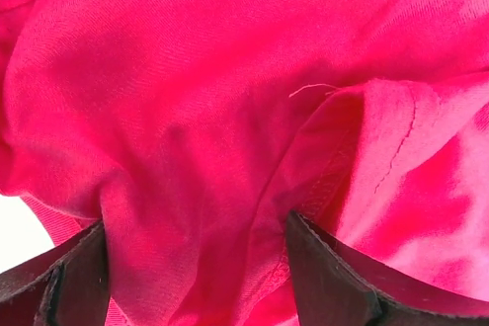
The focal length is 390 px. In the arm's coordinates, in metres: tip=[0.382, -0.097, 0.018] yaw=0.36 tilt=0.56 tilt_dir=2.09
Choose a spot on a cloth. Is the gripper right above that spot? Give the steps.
Cloth: pixel (183, 91)
Where the gripper would land: (200, 224)
Gap right in the picture ≈ -0.004 m
Gap up in the picture ≈ 0.051 m
Picture right, in the arm's axes = (cos(yaw), sin(yaw)) = (cos(0.36), sin(0.36)) = (0.936, 0.352)
Picture up, in the arm's axes = (-sin(yaw), cos(yaw)) = (-0.352, 0.936)
Move = gap right × picture right + gap up × picture up = -0.004 × (0.936, 0.352) + 0.051 × (-0.352, 0.936) = (-0.022, 0.046) m
Target = tip + move = (0.382, -0.097) + (-0.022, 0.046) = (0.360, -0.051) m
Length of the move = √((-0.022)² + 0.046²) = 0.051 m
Lined up (within 0.02 m)? 0.051 ≥ 0.02, so no
